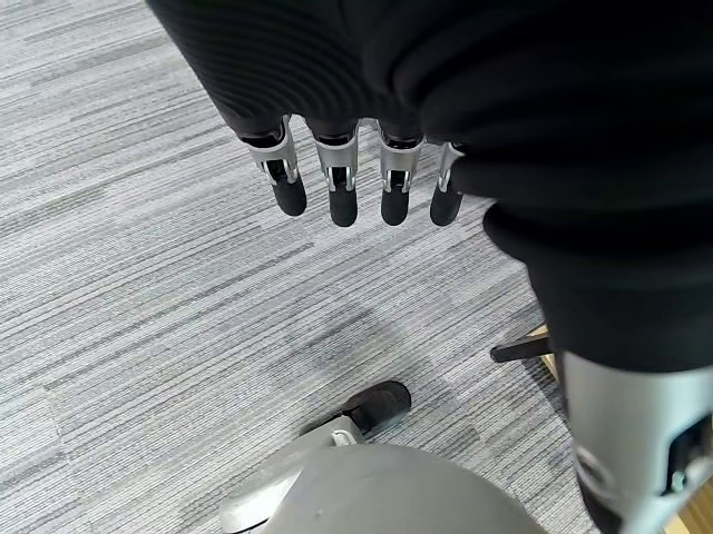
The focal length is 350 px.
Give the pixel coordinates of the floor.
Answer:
(167,300)

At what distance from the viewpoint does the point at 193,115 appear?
0.695 metres

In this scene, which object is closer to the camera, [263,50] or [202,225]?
[263,50]

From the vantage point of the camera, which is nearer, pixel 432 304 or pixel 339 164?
pixel 339 164

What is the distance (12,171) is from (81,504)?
573 millimetres

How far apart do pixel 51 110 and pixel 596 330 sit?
93.9 centimetres

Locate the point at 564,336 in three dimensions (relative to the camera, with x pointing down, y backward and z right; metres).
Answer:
(0.010, -0.070, 0.040)

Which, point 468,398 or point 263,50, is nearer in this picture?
point 263,50

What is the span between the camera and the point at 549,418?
0.588 meters

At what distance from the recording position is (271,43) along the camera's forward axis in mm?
67

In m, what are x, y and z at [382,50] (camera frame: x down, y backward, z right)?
(-0.041, -0.060, 0.003)

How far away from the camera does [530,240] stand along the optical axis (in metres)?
0.064

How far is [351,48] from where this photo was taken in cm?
6.6

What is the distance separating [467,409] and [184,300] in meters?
0.500

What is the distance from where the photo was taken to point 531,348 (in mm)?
490

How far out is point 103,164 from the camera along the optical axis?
0.637 m

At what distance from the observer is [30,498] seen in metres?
0.473

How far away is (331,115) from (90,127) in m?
0.809
